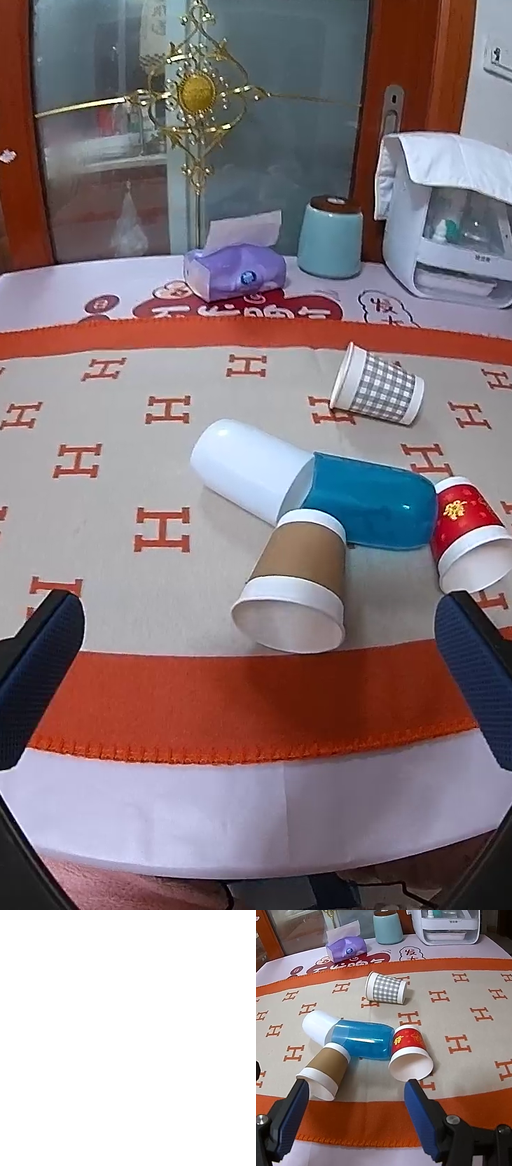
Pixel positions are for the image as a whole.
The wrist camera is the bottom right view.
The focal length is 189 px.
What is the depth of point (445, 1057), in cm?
31.6
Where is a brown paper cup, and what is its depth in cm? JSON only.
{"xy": [325, 1068], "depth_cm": 28.9}
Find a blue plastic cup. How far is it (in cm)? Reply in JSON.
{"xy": [360, 1041], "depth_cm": 32.3}
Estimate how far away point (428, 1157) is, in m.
0.21
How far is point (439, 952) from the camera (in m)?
0.57
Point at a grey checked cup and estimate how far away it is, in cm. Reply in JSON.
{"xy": [386, 991], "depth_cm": 40.8}
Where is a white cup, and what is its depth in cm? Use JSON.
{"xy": [317, 1025], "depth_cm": 37.2}
